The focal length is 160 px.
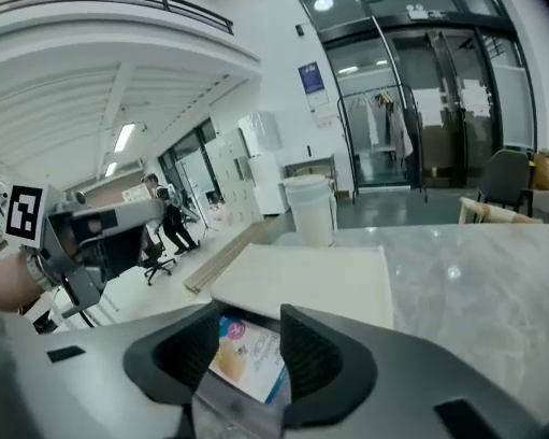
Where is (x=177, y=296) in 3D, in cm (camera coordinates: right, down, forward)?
(-127.1, 103.3, 180.0)

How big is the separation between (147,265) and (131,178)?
4.791 m

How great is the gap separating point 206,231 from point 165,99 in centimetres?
289.4

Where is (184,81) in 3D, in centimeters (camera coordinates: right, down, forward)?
(-135.8, -227.1, 193.5)

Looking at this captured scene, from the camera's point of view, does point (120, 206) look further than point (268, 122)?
No

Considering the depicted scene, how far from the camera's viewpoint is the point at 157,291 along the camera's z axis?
6.475 ft

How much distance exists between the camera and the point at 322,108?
2118mm

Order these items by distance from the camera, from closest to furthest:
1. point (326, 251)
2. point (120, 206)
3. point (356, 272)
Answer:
point (120, 206)
point (356, 272)
point (326, 251)

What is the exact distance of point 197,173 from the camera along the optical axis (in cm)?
426.1

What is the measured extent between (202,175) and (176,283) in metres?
3.145

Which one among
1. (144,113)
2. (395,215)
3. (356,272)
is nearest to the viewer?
(356,272)

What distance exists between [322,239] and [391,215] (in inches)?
77.77

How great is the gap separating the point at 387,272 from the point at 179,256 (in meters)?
3.340

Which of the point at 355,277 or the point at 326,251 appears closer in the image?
the point at 355,277

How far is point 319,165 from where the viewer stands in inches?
88.60

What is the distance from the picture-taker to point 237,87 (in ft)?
8.020

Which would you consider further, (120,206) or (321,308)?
(321,308)

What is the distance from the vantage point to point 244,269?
270 millimetres

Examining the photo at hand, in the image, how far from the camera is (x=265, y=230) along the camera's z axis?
2.376 metres

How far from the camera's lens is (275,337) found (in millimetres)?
188

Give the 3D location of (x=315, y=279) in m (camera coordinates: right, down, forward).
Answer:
(0.059, 0.083, 0.222)

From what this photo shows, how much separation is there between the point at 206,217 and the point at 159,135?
2.901 metres

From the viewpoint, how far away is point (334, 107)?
204.6 centimetres
